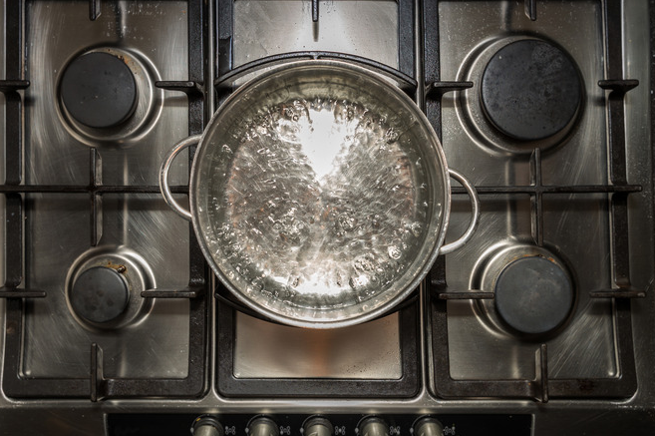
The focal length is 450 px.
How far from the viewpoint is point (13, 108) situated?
0.64m

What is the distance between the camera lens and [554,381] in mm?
635

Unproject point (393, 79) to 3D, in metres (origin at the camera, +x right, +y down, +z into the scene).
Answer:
(0.09, -0.20, 0.64)

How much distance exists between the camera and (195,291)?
61 centimetres

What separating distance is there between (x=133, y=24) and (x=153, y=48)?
0.05 m

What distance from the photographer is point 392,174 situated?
60cm

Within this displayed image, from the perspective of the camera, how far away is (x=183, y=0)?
2.12 feet

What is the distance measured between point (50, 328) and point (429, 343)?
21.9 inches

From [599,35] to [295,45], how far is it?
1.47ft

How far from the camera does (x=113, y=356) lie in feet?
2.13

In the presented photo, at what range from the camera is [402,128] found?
1.97 feet

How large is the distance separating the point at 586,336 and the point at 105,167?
75 centimetres

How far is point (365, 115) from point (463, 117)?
15 cm

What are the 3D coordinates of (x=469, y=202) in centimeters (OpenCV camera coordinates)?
(21, -2, 65)

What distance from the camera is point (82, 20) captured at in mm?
652

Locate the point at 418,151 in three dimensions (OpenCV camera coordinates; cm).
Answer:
(12, -9, 60)

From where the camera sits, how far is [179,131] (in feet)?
2.13

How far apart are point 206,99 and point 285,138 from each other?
0.14 metres
